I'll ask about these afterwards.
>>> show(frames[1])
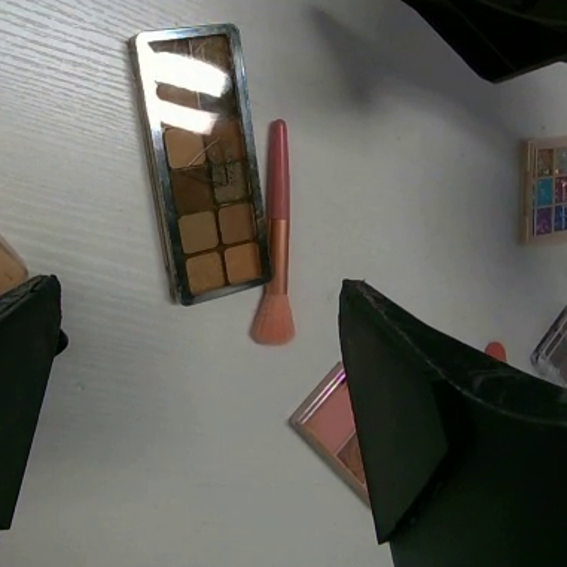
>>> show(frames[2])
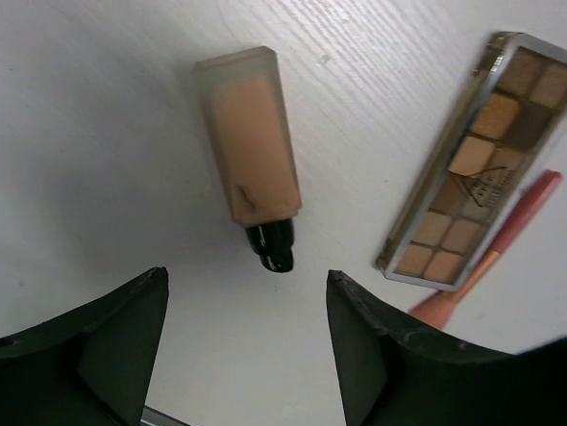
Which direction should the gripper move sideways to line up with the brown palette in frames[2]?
right
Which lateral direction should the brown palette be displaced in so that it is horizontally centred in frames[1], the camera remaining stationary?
right
